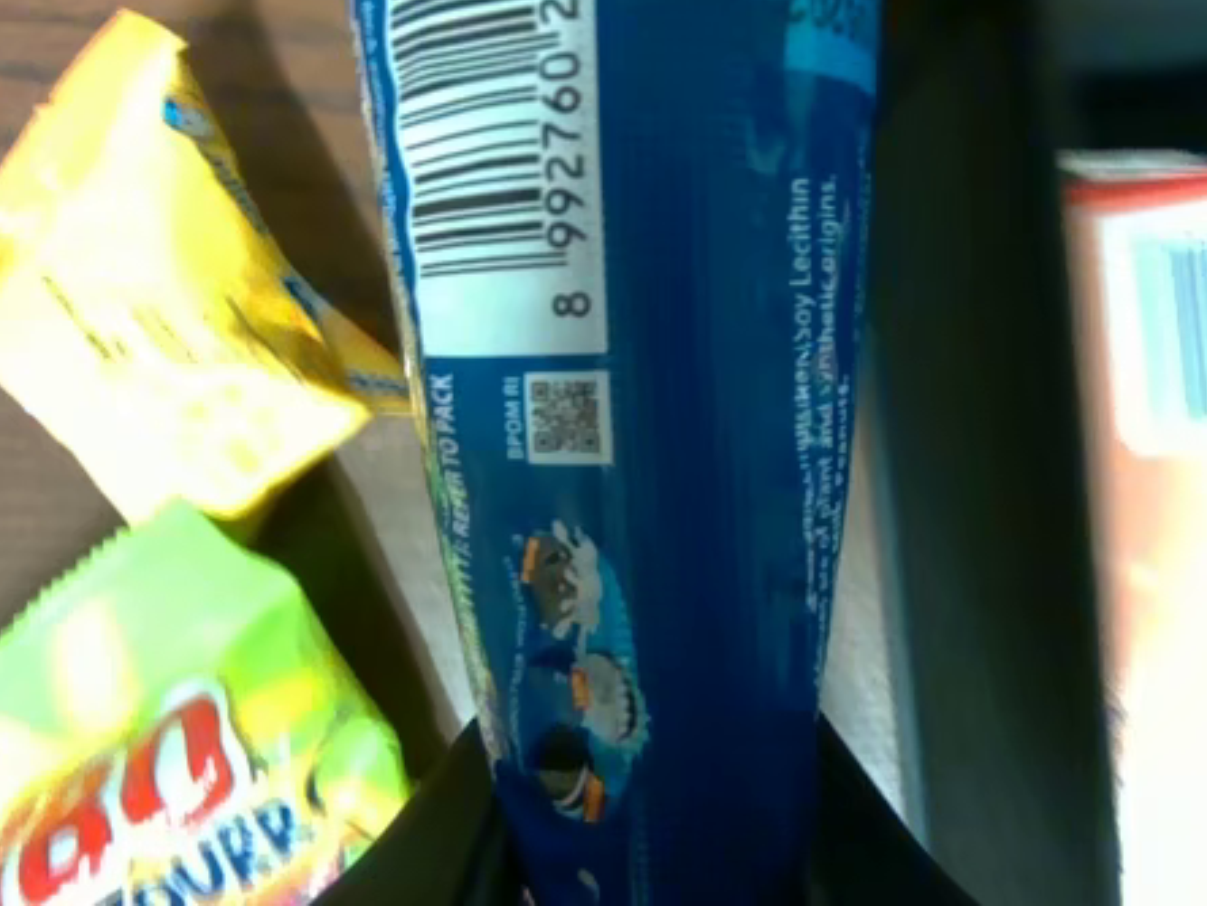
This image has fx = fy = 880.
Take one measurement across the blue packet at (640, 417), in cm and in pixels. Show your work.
True size ≈ 3.1 cm
Edge pixels: (421, 417), (853, 417)
Apparent size = 853 - 421 = 432 px
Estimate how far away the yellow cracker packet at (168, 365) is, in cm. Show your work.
True size ≈ 6.2 cm
Edge pixels: (19, 142), (259, 500)
Apparent size = sqrt((259 - 19)^2 + (500 - 142)^2) = 431 px
Distance from the camera = focal length * true size / apparent size = 880 * 6.2 / 431 = 12.7 cm
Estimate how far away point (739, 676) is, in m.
0.06
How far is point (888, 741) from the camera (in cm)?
16.3
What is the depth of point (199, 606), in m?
0.14
